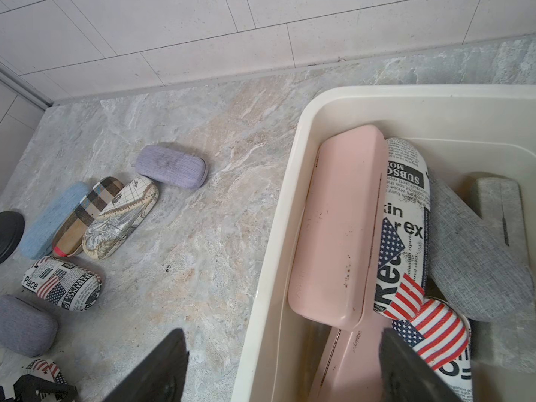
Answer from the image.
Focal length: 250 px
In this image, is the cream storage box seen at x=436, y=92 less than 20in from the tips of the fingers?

yes

